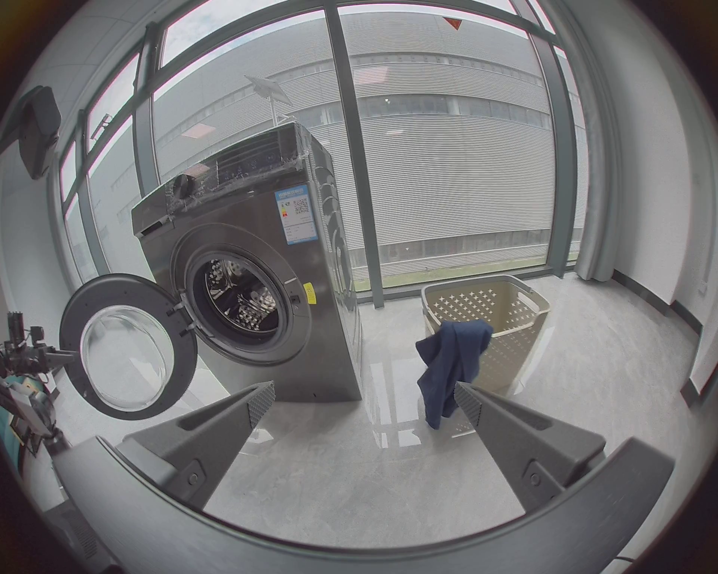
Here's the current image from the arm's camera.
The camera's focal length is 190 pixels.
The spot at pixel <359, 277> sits 126 centimetres from the camera.
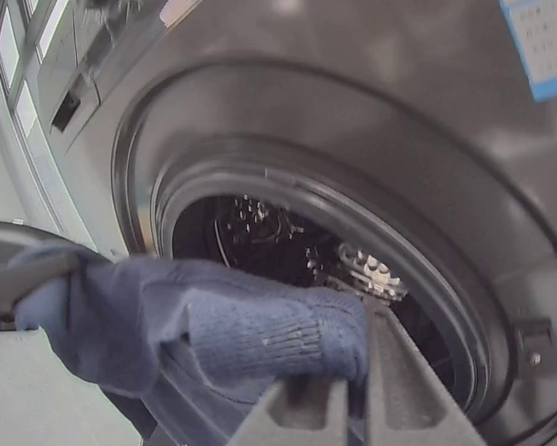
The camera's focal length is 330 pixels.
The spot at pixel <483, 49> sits 9 centimetres from the camera.
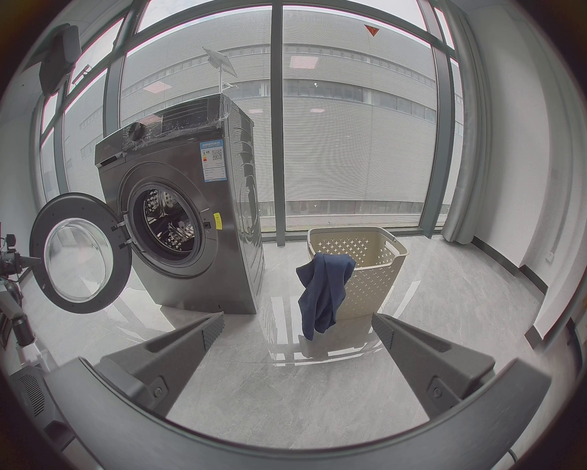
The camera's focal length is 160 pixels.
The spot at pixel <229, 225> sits 46 centimetres from the camera.
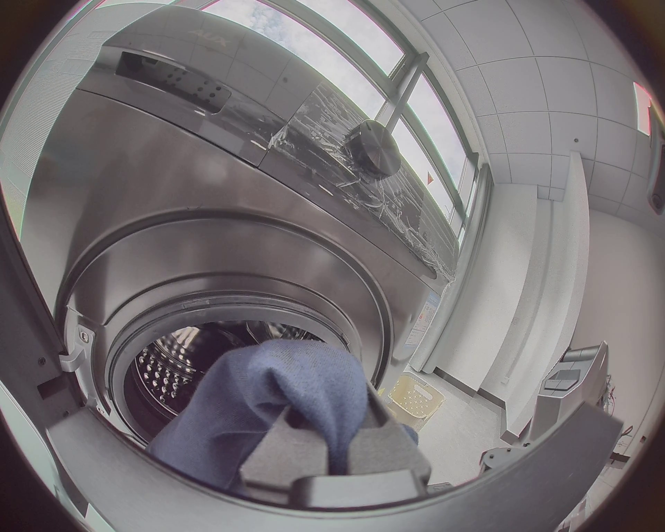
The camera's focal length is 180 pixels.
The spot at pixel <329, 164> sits 14 centimetres from the camera.
